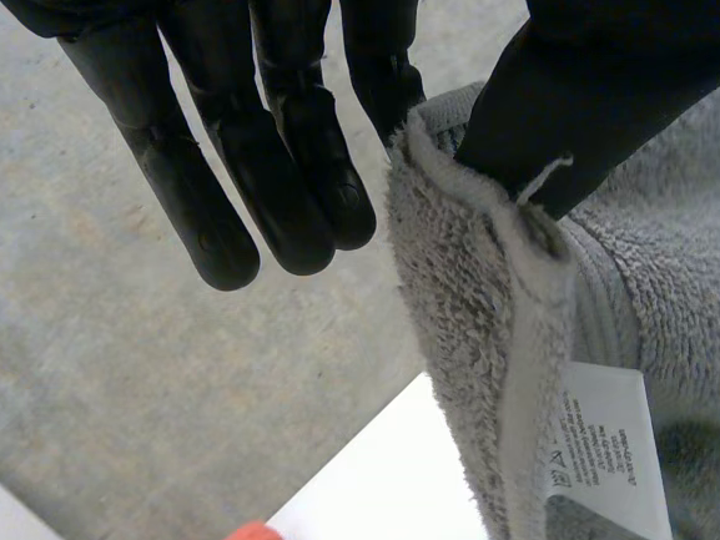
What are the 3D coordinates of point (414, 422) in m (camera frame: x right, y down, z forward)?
(0.068, 0.188, 0.603)

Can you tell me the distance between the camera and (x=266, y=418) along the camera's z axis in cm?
65.3

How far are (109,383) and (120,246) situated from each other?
0.171m

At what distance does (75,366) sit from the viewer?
590 mm

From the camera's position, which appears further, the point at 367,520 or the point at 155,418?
the point at 155,418

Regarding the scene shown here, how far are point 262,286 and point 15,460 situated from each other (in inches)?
14.04

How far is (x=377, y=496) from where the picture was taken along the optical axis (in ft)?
1.727

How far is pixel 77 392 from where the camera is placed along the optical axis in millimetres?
592

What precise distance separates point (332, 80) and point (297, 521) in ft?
1.890

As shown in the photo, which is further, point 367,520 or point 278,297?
point 278,297

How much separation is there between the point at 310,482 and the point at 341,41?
60.4cm

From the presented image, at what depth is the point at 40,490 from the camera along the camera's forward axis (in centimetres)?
58.2

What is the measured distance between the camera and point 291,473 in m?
0.663

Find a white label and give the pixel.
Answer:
[593,450]

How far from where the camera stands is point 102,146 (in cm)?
59.4

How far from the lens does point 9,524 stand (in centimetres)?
52.9

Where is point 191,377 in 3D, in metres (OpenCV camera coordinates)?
(-0.217, 0.138, 0.627)
